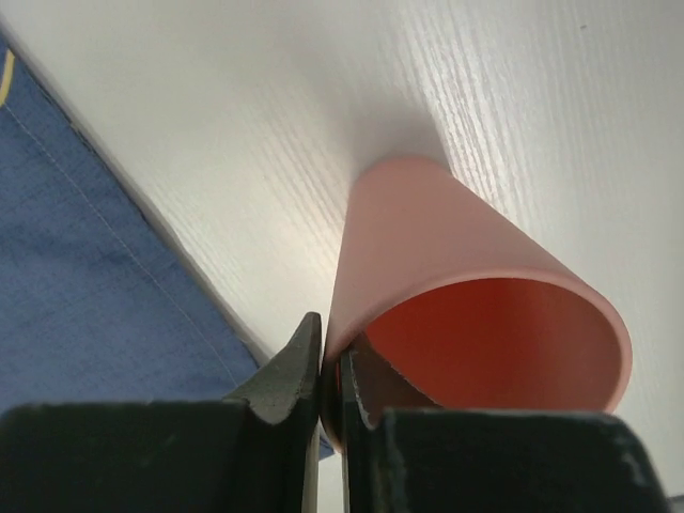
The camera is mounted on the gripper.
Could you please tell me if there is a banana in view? No, there isn't.
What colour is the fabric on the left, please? Blue
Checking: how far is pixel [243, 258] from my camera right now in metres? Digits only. 0.243
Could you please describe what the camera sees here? A dark gripper is at the bottom of the view, with its fingers at the rim of a pink cup. The cup is on a pale, wood-grained surface, and blue stitched fabric can be seen on the left.
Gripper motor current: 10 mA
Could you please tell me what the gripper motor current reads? The gripper motor current reads 10 mA.
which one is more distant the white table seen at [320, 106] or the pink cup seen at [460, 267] white table
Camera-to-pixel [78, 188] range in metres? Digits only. 0.221
